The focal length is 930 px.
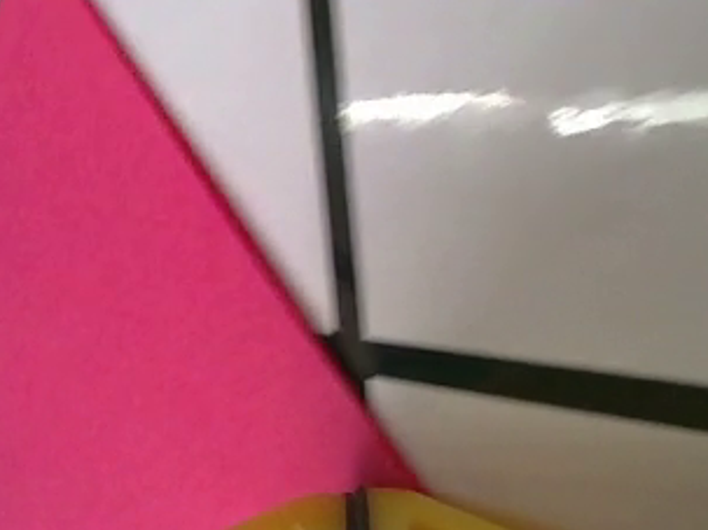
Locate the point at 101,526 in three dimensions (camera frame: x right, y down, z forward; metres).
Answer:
(-0.035, 0.036, 0.129)

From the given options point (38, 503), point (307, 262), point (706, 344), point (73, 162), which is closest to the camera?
point (706, 344)

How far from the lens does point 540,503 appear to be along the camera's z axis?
0.276ft

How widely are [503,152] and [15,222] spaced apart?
77mm

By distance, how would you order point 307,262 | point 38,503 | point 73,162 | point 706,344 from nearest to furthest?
1. point 706,344
2. point 307,262
3. point 73,162
4. point 38,503

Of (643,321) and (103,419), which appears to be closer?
(643,321)

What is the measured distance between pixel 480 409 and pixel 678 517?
1.9 centimetres

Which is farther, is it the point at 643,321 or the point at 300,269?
the point at 300,269

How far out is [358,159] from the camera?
0.290 ft

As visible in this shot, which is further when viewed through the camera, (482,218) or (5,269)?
(5,269)

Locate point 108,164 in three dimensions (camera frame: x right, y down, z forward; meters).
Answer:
(-0.030, -0.012, 0.111)

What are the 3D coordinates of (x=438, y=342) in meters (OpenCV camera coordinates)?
(0.008, 0.007, 0.087)

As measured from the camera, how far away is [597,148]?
73mm

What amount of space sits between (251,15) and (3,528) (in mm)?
98

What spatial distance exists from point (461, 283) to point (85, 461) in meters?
0.07

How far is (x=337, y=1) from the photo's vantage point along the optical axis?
0.09 meters

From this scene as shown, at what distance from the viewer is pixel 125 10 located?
0.344 ft

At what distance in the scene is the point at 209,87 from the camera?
0.324 ft

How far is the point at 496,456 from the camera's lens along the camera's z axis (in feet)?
0.28

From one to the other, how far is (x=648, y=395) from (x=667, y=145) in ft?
0.07

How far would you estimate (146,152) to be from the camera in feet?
0.35

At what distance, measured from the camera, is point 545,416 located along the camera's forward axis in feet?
0.27
